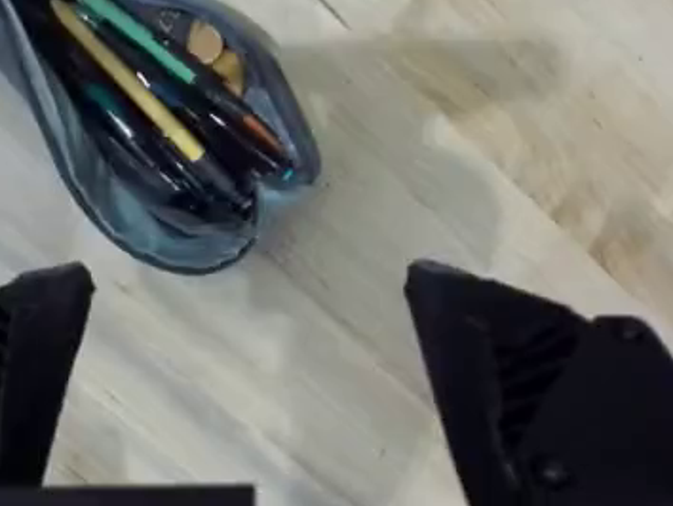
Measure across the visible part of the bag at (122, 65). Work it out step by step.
Real size ≈ 10.3 cm
Opposite edges: (37, 119), (222, 3)
Apparent size = √((222 − 37)² + (119 − 3)²) = 218 px
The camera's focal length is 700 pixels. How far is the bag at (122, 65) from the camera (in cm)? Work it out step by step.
Distance from the camera = focal length × real size ÷ apparent size = 700 × 10.3 ÷ 218 = 33.1 cm
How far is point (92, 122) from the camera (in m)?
0.383
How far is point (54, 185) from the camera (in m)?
0.427
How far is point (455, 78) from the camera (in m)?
0.402
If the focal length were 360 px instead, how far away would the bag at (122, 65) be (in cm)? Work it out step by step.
Distance from the camera = focal length × real size ÷ apparent size = 360 × 10.3 ÷ 218 = 17.0 cm
